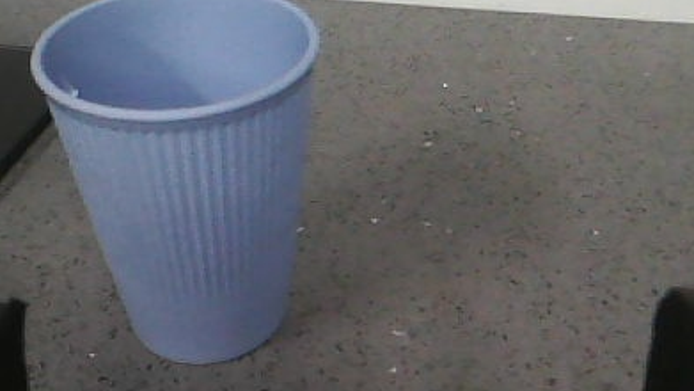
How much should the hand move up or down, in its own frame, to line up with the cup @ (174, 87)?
Down by 0.8 in.
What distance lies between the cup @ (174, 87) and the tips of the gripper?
About 7.5 in.
